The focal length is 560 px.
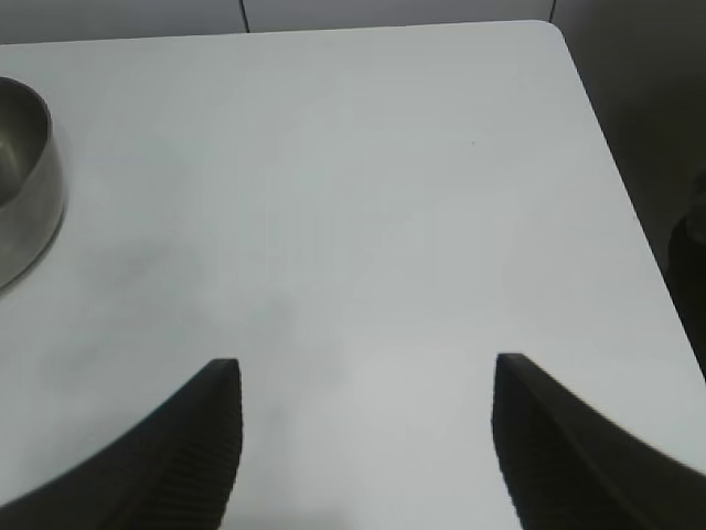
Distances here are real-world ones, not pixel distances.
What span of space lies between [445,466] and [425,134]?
30.1 cm

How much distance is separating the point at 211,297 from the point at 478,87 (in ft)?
1.109

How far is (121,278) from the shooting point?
41.7 centimetres

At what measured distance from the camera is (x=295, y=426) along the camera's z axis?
1.122 ft

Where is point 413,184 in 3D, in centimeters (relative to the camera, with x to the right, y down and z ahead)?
(4.7, -5.7, 47.5)

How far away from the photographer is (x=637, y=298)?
1.308 ft

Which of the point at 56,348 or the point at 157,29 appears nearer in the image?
the point at 56,348

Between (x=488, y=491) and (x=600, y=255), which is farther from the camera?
(x=600, y=255)

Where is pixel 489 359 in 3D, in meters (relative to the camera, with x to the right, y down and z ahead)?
(0.087, 0.070, 0.370)

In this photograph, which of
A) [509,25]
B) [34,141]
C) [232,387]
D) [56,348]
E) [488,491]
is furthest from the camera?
[509,25]

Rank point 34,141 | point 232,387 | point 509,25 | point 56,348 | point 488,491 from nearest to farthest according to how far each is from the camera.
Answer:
1. point 232,387
2. point 488,491
3. point 56,348
4. point 34,141
5. point 509,25

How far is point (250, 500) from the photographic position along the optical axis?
0.314 meters

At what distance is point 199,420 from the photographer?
0.308ft

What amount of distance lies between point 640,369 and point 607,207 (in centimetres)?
14.5

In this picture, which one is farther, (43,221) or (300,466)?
(43,221)

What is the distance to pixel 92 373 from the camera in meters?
0.366

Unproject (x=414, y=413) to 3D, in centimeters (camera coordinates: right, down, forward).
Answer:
(3.5, 9.8, 34.7)

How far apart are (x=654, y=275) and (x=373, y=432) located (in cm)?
23.5

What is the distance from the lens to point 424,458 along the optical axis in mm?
329

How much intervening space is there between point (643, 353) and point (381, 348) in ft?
0.559

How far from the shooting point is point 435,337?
381 mm

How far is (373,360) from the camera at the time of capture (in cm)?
37.1

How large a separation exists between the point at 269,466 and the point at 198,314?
12.2 centimetres
